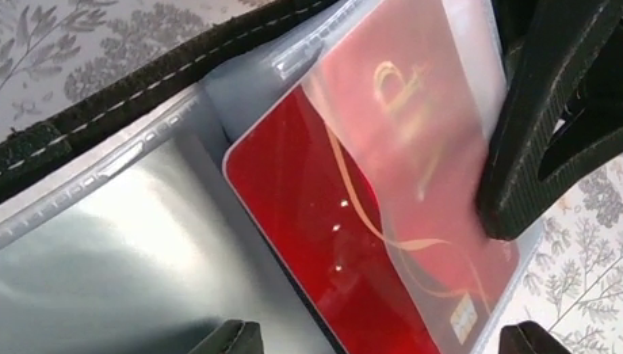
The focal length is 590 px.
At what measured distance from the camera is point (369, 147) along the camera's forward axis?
0.097m

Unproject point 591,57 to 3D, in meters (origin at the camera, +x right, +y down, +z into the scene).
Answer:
(0.065, -0.028, 0.129)

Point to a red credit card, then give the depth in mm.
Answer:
(378, 227), 103 mm

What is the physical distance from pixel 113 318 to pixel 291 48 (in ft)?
0.155

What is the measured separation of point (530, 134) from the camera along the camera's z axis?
0.125 metres

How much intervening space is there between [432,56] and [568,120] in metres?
0.072

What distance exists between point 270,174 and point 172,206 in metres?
0.016

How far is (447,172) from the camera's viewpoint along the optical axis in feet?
0.379

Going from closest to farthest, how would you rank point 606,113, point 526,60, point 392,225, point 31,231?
point 31,231
point 392,225
point 526,60
point 606,113

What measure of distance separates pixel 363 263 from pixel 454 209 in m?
0.028

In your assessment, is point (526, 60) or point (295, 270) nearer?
point (295, 270)

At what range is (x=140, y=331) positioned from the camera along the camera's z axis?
92 millimetres

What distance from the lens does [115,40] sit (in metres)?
0.347

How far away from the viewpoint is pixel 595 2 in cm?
12.6

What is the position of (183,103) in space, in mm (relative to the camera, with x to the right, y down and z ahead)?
(-19, -11, 90)

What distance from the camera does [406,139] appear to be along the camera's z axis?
0.104 metres

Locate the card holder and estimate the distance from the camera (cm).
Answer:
(39, 292), 8.5 cm

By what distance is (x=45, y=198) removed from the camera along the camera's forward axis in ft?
0.275

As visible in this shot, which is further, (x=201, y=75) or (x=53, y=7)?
(x=53, y=7)
